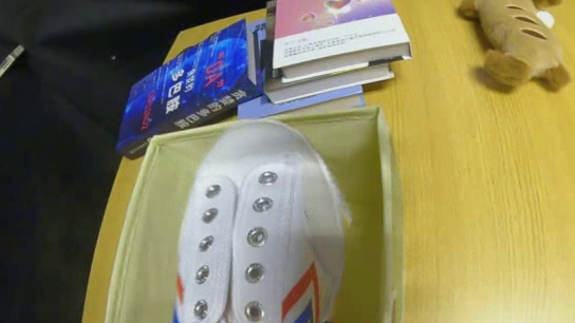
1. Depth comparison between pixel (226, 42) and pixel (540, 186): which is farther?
pixel (226, 42)
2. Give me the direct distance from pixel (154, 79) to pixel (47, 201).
49.5cm
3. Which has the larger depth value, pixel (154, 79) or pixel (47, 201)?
pixel (47, 201)
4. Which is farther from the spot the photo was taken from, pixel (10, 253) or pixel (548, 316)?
pixel (10, 253)
